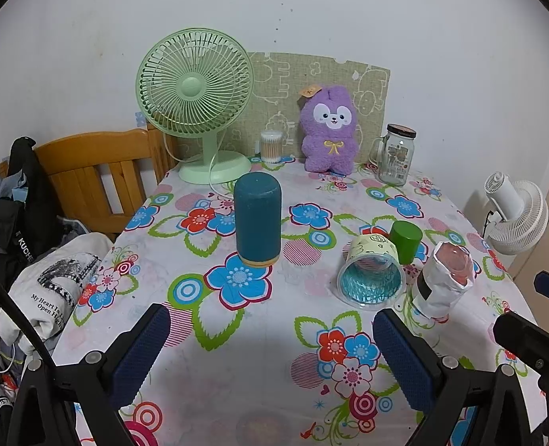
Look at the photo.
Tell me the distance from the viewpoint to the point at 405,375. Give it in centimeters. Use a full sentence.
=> From the lens, the point at 405,375 is about 6.9 centimeters away.
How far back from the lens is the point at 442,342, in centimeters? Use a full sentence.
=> The point at 442,342 appears at a camera distance of 20.9 centimeters.
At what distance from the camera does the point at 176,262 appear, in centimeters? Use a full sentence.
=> The point at 176,262 appears at a camera distance of 31.1 centimeters.
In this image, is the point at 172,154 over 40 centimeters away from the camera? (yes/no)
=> Yes.
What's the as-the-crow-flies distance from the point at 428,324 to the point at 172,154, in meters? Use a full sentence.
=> A straight line from the point at 428,324 to the point at 172,154 would be 0.653 meters long.
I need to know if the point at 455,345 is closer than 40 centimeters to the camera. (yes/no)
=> Yes.
